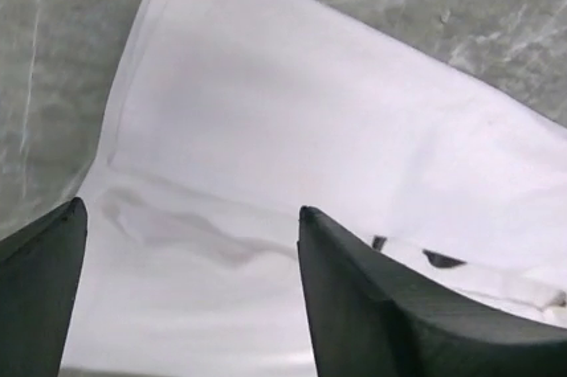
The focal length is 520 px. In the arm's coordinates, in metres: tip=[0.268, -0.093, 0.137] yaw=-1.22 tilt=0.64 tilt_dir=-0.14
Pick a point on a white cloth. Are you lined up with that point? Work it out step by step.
White cloth: at (258, 105)
Going straight down, the gripper lands at: (117, 111)
Offset right in the image: about 0.078 m
Offset up in the image: about -0.002 m
Image right, in the arm's axes = (cos(yaw), sin(yaw)) = (cos(-1.22), sin(-1.22)) = (0.344, -0.939)
Image up, in the arm's axes = (-sin(yaw), cos(yaw)) = (0.939, 0.344)
Move = offset right * image right + offset up * image up = 0.078 * (0.344, -0.939) + (-0.002) * (0.939, 0.344) = (0.025, -0.074) m
Target = tip + move = (0.268, -0.093) + (0.025, -0.074) = (0.293, -0.167) m
Distance to move = sqrt(0.025^2 + (-0.074)^2) = 0.078 m
Lined up (within 0.02 m)? 0.078 >= 0.02, so no
